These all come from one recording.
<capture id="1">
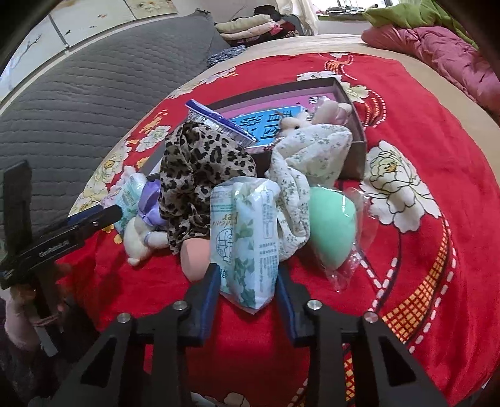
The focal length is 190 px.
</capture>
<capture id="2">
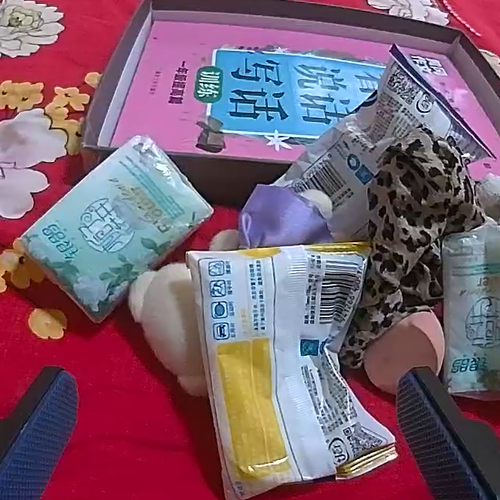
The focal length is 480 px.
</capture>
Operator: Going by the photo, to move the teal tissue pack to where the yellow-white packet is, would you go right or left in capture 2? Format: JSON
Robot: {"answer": "right"}
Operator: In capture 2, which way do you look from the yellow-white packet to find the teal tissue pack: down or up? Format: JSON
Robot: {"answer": "up"}
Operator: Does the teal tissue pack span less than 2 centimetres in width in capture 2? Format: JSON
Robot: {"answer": false}
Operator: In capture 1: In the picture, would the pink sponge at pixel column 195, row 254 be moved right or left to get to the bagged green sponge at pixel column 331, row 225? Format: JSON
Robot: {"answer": "right"}
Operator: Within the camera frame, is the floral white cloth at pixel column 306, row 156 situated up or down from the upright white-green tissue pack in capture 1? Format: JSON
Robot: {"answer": "up"}
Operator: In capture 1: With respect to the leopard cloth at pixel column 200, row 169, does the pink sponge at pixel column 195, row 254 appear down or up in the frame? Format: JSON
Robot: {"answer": "down"}
